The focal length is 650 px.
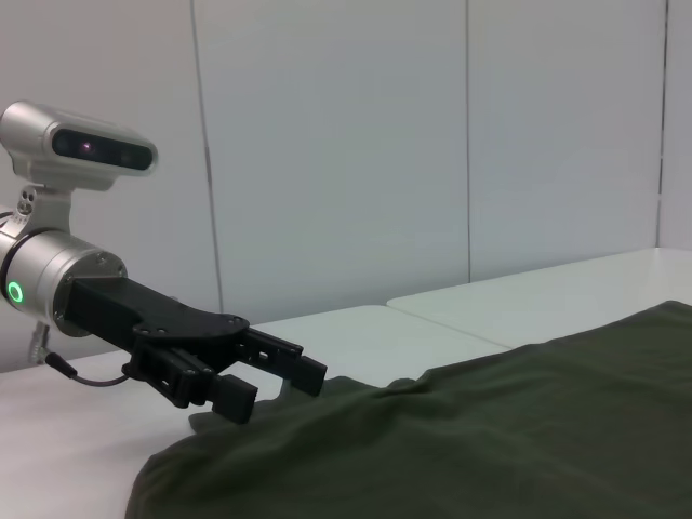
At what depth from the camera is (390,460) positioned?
446mm

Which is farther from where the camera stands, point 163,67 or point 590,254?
point 590,254

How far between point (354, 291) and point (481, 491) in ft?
1.821

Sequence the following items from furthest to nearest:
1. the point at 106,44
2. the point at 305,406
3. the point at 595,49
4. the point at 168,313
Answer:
the point at 595,49, the point at 106,44, the point at 305,406, the point at 168,313

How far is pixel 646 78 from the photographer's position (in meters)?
1.119

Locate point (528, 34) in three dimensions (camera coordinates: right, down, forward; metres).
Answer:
(0.267, -0.345, 1.004)

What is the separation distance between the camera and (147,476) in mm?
434

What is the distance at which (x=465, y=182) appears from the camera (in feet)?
3.282

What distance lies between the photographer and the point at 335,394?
1.801 feet

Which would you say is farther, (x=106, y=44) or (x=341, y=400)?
(x=106, y=44)

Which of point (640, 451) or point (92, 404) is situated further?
point (92, 404)

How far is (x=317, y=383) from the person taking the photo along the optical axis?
458mm

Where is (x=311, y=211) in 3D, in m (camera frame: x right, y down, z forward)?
(-0.056, -0.068, 0.897)

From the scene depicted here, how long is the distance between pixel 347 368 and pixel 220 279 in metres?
0.272

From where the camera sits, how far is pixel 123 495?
1.434 ft

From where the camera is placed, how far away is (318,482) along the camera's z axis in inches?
16.64

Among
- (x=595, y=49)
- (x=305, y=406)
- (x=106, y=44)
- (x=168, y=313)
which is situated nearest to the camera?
(x=168, y=313)

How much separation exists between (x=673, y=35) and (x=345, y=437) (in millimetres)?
967

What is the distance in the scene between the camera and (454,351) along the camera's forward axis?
0.689m

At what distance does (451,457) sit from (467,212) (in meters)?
0.615

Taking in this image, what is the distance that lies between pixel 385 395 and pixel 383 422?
44 millimetres

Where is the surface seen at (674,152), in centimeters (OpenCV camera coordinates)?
(55.2, -18.5, 113.6)

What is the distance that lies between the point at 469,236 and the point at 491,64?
25.9cm
